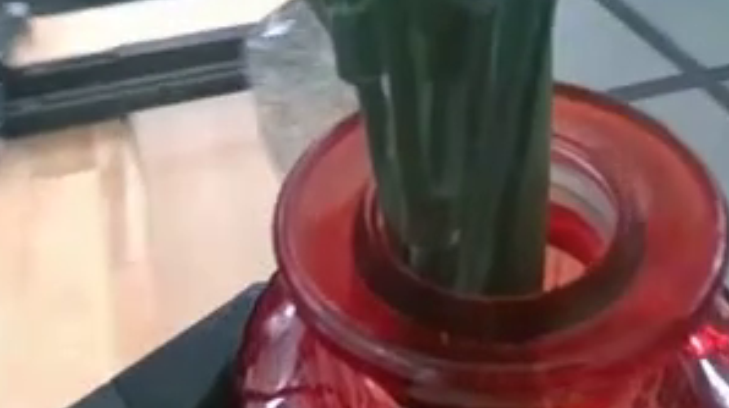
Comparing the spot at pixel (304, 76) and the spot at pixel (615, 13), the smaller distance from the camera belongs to the spot at pixel (304, 76).
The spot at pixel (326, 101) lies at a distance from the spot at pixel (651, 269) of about 7.2 in.
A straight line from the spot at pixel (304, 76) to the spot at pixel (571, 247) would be 6.8 in long.
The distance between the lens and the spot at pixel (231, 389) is 3.4 in.
